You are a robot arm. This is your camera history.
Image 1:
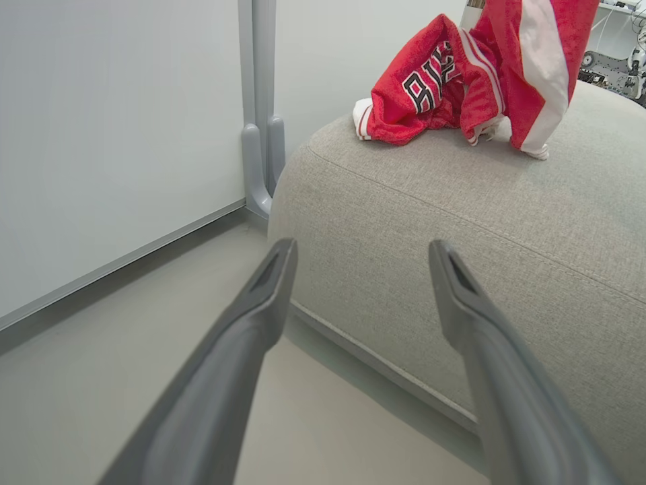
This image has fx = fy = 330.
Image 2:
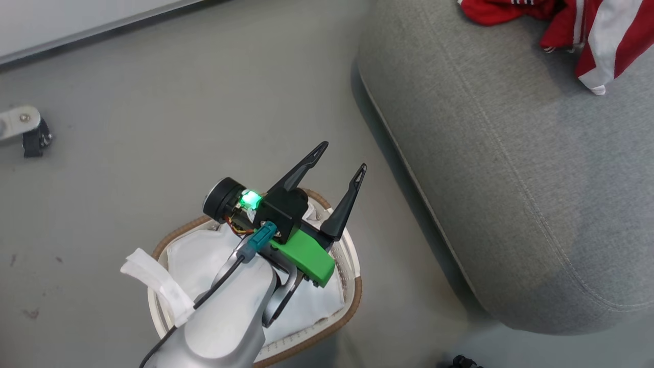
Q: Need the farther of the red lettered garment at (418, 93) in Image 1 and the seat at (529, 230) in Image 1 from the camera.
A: the red lettered garment
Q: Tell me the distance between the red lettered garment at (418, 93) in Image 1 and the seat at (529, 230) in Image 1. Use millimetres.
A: 188 millimetres
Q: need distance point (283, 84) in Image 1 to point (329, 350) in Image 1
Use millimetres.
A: 521 millimetres
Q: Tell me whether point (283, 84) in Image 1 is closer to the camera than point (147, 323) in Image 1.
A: no
